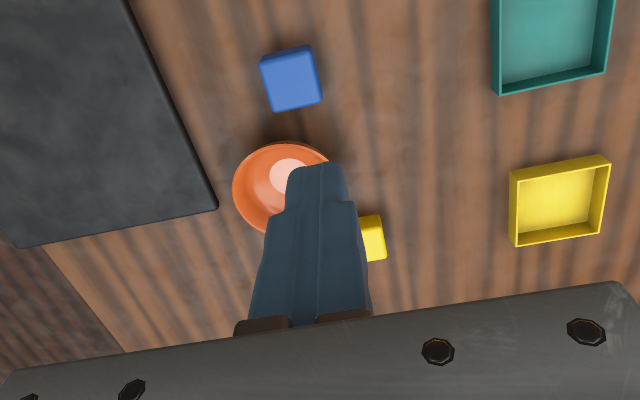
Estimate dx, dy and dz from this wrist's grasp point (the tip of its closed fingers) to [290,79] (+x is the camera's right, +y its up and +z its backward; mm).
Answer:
(-28, 108, -220)

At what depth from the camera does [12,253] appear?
2.978ft

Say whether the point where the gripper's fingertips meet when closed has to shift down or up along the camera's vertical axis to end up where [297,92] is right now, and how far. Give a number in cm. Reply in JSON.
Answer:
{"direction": "up", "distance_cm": 9.7}

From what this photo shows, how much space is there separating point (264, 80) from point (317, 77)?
50 mm

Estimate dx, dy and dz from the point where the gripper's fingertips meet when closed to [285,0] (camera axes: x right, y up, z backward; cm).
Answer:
(-3.2, 17.8, -21.3)

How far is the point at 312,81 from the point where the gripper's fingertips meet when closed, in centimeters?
24.5

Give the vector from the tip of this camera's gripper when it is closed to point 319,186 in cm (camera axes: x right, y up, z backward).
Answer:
(0.0, -0.1, 2.0)

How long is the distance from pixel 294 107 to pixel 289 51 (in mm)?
51

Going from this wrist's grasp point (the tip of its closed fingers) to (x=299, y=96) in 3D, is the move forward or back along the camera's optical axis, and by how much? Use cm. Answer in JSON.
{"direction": "forward", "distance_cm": 22.9}

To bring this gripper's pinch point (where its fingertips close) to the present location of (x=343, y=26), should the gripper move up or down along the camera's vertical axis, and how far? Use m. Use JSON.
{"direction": "up", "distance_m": 0.159}

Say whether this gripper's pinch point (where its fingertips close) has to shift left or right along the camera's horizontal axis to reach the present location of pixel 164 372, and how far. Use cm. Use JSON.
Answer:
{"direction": "left", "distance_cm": 2.7}

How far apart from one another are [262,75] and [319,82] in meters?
0.055

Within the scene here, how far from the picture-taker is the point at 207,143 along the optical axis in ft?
1.464

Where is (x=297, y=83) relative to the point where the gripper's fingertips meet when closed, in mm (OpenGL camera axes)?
(-21, 104, -222)

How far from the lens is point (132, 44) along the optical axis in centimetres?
37.5

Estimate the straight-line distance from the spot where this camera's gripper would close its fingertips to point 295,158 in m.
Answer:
0.297

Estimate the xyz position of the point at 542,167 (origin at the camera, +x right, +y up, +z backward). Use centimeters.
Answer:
(25.1, 3.7, -45.1)

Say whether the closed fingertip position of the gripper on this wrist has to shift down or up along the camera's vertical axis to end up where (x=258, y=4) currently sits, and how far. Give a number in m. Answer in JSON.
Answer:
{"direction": "up", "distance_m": 0.175}

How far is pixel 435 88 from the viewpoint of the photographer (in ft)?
1.345

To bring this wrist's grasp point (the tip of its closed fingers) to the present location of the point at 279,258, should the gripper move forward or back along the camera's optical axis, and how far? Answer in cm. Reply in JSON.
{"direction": "back", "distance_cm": 4.8}
